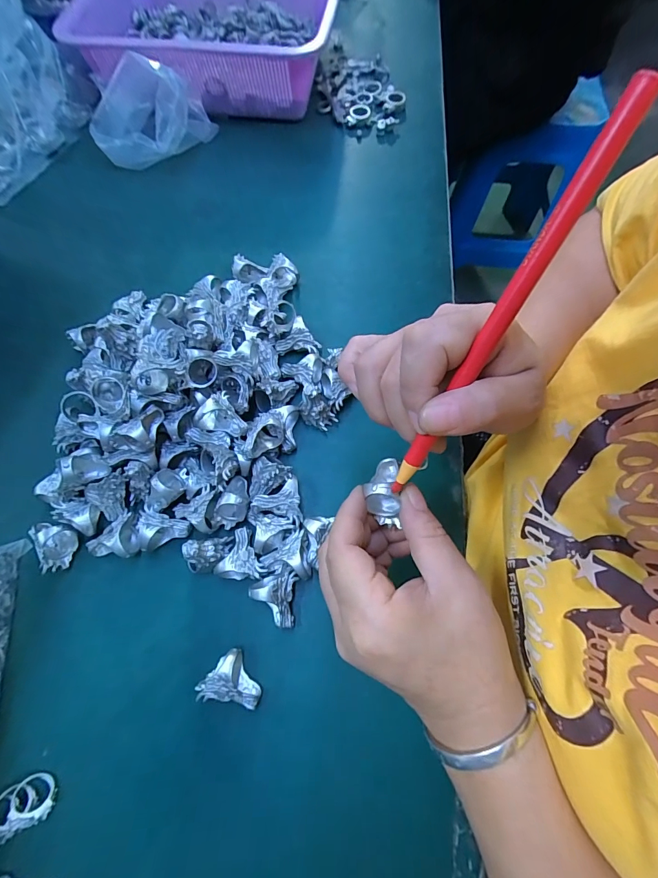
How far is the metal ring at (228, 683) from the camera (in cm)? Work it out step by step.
Edge pixels: (194, 688), (261, 688)
Real size ≈ 4.3 cm
Size in pixels = 261 − 194 = 67 px
Focal length ≈ 370 px
Distance = focal length × real size / size in pixels = 370 × 4.3 / 67 = 23.7 cm
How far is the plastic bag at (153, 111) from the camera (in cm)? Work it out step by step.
Edge pixels: (123, 54), (192, 148)
Real size ≈ 12.7 cm
Size in pixels = √((192 − 123)² + (148 − 54)²) = 117 px
Distance = focal length × real size / size in pixels = 370 × 12.7 / 117 = 40.2 cm
